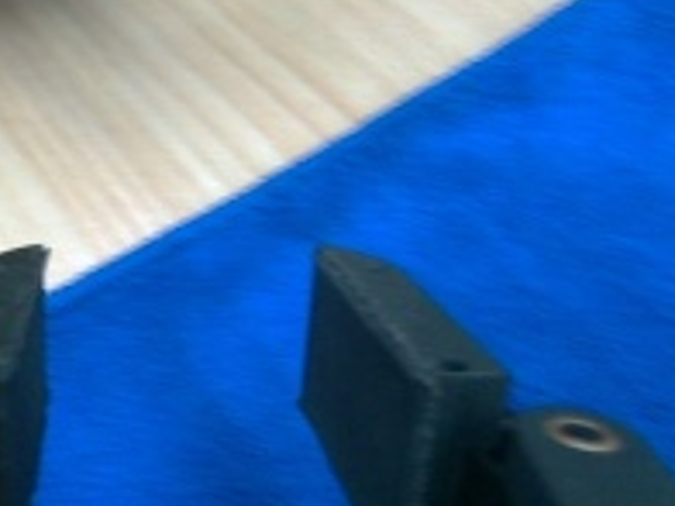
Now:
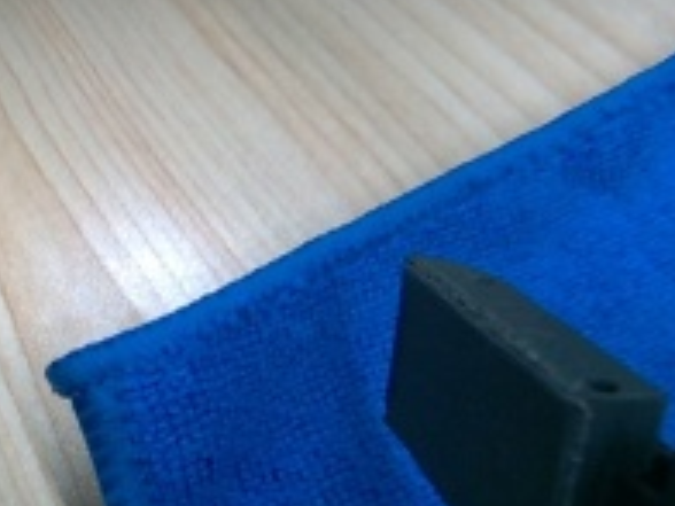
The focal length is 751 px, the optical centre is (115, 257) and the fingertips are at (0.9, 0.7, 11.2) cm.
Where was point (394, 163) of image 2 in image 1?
[144, 224]
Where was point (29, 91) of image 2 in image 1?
out of view
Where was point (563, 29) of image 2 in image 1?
[301, 98]
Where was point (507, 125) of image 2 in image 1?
[240, 185]
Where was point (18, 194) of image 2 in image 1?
out of view
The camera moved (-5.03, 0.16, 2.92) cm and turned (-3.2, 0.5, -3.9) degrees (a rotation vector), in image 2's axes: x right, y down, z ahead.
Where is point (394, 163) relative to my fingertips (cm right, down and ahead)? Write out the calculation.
Same point in image 1: (144, 224)
Lens distortion: small
Corrected for the turn = (144, 224) rotated by (3.2, -0.5, 3.9) degrees = (141, 184)
Shift in x = 141 − 394 = -253 px
Pixels from centre = 141 − 115 = 26 px
Depth = (focal length × move right − pixels from centre × move ahead) ÷ shift = (751 × (-5.03) − 26 × 2.92) ÷ (-253) = (-3777.53 − 75.92) ÷ (-253) = -3853.45 ÷ (-253) = 15.2 cm
Right of the camera = (x − centre x) × depth ÷ focal length = (394 − 115) × 15.2 ÷ 751 = 5.6 cm
Down from the camera = (y − centre y) × depth ÷ focal length = (163 − 257) × 15.2 ÷ 751 = -1.9 cm
From the fingertips = (right, down, depth) − fingertips = (5.6, -1.9, 15.2) − (0.9, 0.7, 11.2) = (4.7, -2.6, 4.0) cm
Between the fingers? no
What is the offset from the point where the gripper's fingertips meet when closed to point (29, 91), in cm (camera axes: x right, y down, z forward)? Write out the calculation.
Same point in image 1: out of view, so can't triangulate
Depth ≈ 17.1 cm
Right of the camera = (x − centre x) × depth ÷ focal length = (29 − 115) × 17.1 ÷ 751 = -2.0 cm
Down from the camera = (y − centre y) × depth ÷ focal length = (91 − 257) × 17.1 ÷ 751 = -3.8 cm
From the fingertips = (right, down, depth) − fingertips = (-2.0, -3.8, 17.1) − (0.9, 0.7, 11.2) = (-2.9, -4.5, 5.9) cm
Between the fingers? no
